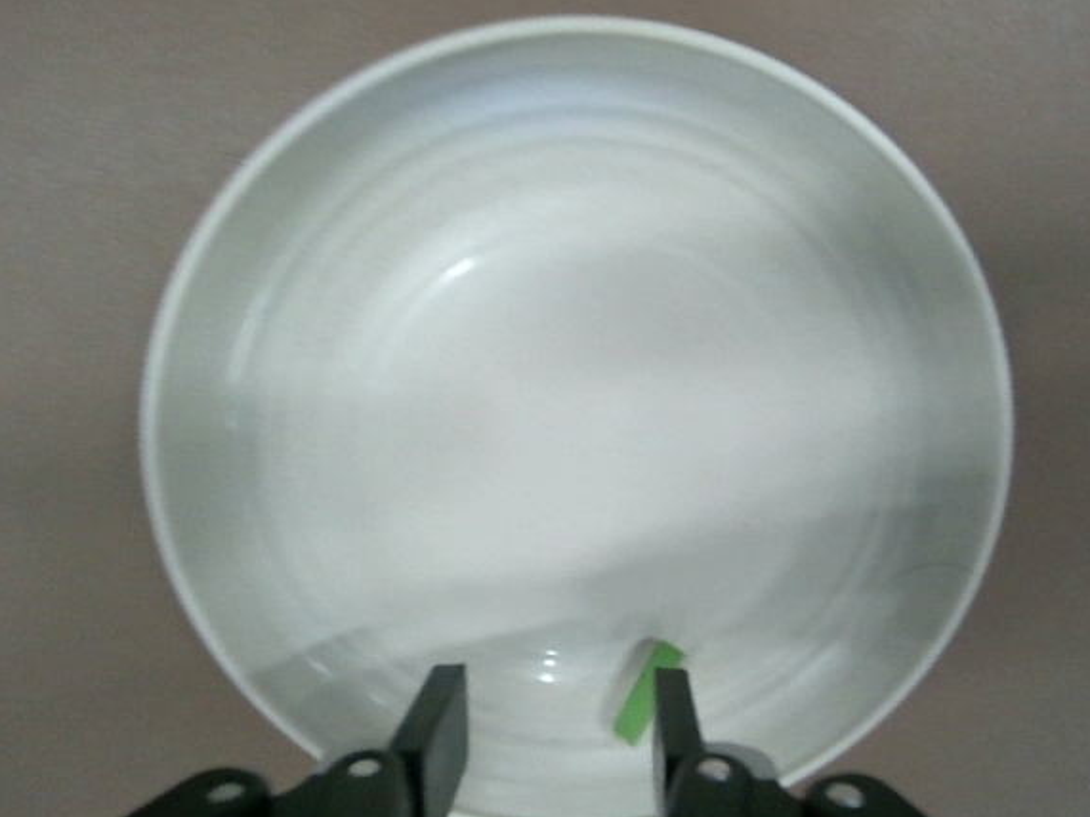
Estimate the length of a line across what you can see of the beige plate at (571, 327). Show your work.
Real span ≈ 19.4 cm
Opposite edges: (164, 564), (985, 287)
Apparent span = √((985 − 164)² + (564 − 287)²) = 866 px
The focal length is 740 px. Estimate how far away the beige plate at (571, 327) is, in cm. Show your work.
Depth = focal length × real span / apparent span = 740 × 19.4 / 866 = 16.6 cm
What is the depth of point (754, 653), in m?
0.204
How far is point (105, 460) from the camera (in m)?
0.187
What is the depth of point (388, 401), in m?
0.181
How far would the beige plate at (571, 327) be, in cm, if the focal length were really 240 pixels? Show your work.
Depth = focal length × real span / apparent span = 240 × 19.4 / 866 = 5.4 cm
